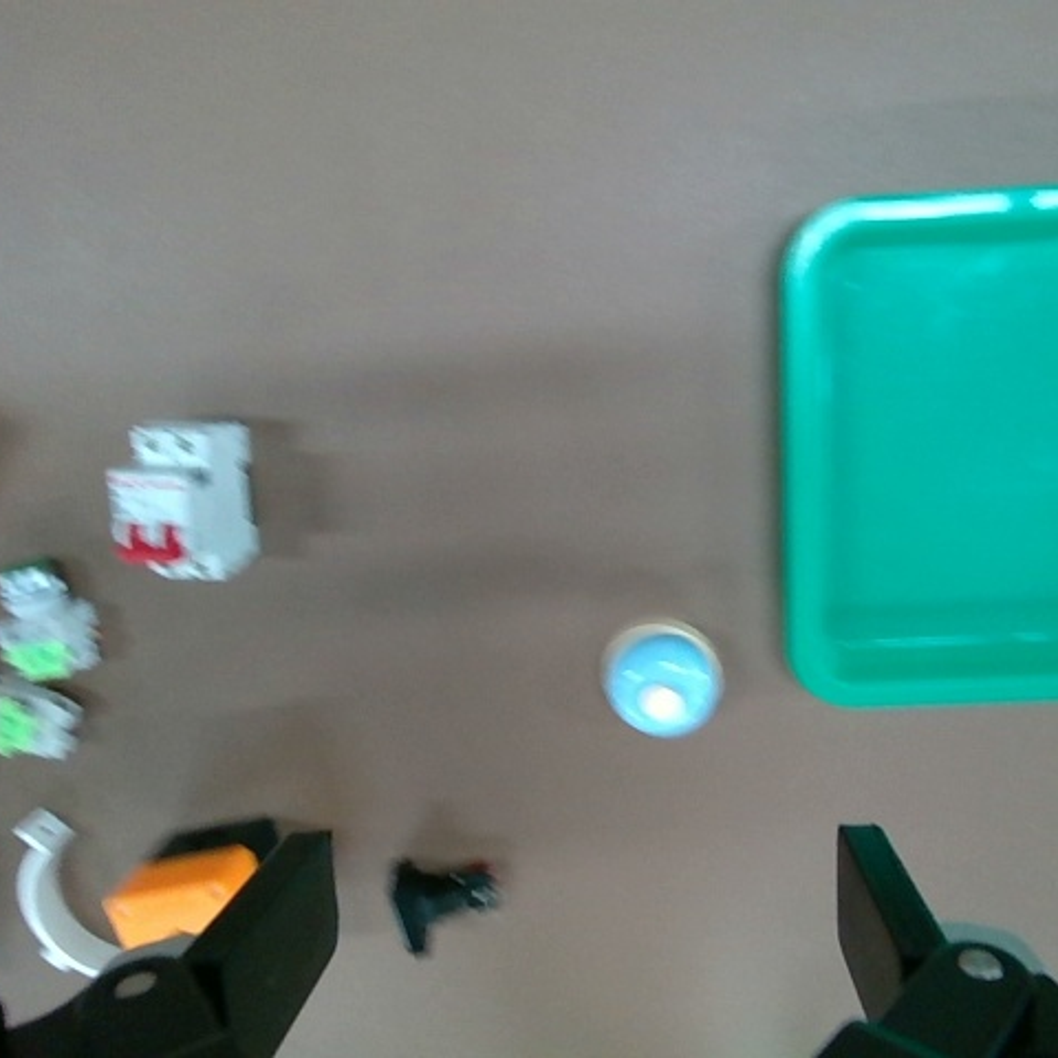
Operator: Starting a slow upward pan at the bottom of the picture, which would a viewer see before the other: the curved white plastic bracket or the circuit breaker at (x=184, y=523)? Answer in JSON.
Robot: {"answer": "the curved white plastic bracket"}
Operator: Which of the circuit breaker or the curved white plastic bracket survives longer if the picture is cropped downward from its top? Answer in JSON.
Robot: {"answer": "the curved white plastic bracket"}
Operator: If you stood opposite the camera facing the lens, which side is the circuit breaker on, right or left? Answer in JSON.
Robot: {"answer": "right"}
